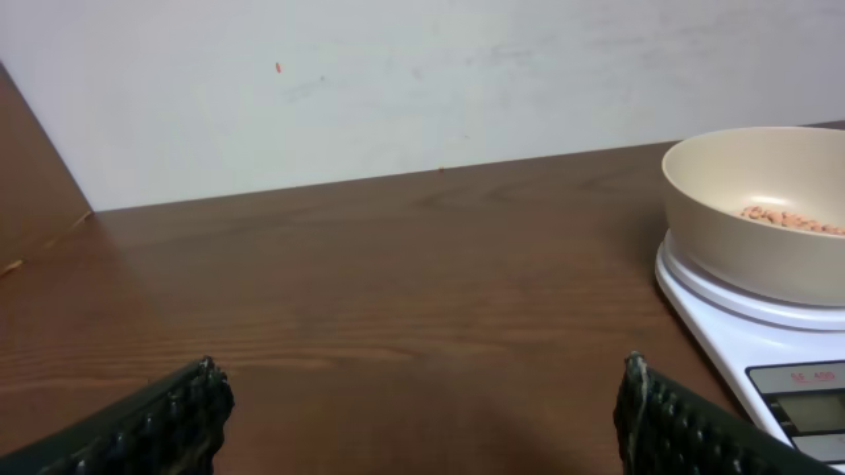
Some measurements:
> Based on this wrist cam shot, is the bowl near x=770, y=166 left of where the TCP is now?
No.
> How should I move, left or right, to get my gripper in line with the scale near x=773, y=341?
Right.
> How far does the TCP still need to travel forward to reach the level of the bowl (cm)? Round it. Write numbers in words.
Twenty-six centimetres.
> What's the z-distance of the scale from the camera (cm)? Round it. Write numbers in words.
Twenty-six centimetres.
